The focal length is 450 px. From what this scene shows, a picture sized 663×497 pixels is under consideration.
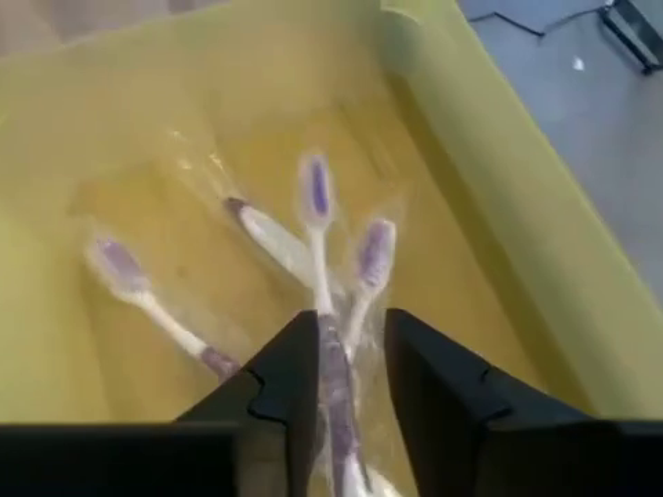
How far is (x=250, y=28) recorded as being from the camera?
19.9 cm

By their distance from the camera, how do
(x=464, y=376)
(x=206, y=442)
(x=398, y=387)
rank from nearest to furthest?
1. (x=206, y=442)
2. (x=464, y=376)
3. (x=398, y=387)

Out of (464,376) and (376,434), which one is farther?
(376,434)

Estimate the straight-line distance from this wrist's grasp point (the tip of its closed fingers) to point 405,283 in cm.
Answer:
9.0

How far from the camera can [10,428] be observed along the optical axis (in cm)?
3.4

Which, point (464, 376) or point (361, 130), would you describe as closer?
point (464, 376)

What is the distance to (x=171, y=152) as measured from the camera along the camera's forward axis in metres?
0.209

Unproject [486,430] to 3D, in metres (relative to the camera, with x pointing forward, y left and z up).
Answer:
(0.059, -0.020, -0.024)

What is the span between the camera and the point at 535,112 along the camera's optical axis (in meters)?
1.325

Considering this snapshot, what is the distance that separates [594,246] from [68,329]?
201 millimetres

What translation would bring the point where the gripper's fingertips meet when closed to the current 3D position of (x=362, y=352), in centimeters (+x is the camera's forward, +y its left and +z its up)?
(4.8, -0.4, -1.8)

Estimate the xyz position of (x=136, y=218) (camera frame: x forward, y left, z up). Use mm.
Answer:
(198, 88, 13)

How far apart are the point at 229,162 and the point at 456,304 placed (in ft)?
0.397

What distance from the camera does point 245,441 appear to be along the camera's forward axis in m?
0.040

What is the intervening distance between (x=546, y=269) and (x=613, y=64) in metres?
1.566

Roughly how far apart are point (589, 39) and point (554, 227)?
1.601 metres

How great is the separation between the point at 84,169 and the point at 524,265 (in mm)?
200

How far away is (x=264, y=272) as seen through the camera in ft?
0.634

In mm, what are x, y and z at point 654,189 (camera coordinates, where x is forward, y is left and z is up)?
(1249, -884, 161)

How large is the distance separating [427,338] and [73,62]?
167 mm

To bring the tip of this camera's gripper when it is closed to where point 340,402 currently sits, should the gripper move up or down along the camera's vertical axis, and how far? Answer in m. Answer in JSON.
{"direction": "down", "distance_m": 0.032}

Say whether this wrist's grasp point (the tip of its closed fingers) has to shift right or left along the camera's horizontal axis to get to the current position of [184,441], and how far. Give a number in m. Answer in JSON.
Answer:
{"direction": "left", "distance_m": 0.018}

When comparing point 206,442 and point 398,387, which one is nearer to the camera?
point 206,442

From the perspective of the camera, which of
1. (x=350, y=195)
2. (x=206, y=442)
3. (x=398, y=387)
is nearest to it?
(x=206, y=442)

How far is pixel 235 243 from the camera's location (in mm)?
197

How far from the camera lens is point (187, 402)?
17.2cm

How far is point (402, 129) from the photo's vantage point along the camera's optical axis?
226 mm
